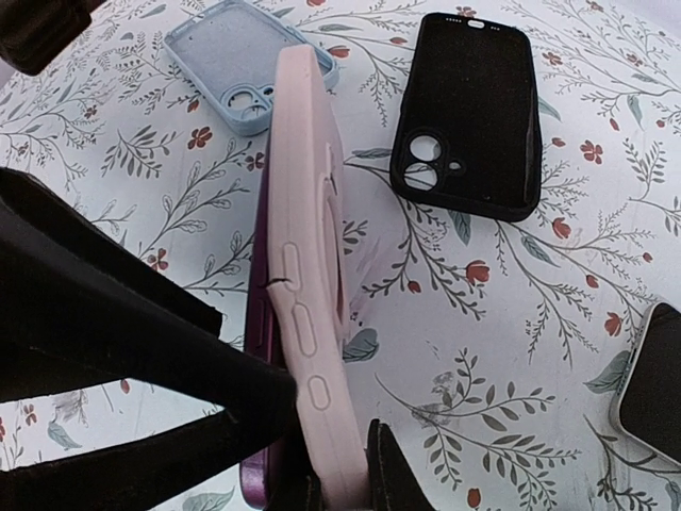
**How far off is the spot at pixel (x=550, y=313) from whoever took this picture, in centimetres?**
14.8 cm

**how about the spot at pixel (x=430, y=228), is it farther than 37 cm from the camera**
No

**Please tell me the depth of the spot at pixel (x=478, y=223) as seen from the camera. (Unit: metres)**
0.166 m

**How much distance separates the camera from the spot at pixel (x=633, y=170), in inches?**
6.6 in

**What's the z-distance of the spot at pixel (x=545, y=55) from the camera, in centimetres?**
20.1 cm

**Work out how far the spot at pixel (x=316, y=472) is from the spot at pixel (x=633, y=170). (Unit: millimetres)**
228 mm

